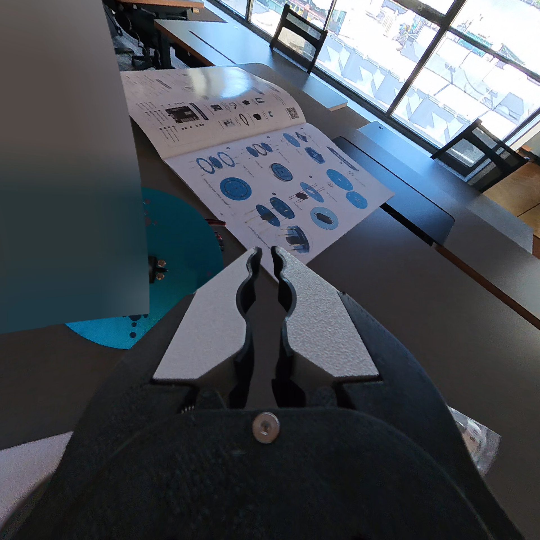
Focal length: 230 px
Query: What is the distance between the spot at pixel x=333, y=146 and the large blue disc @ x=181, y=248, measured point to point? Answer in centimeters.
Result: 35.4 cm
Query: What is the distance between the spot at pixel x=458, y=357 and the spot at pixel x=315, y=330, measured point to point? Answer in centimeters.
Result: 26.0 cm
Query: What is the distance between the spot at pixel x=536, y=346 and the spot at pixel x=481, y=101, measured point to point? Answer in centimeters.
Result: 327.3 cm
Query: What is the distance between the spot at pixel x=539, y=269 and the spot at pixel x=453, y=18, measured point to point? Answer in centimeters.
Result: 317.0 cm
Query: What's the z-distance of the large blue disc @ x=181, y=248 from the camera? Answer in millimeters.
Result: 175 mm
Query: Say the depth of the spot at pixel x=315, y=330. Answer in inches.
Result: 3.1 in
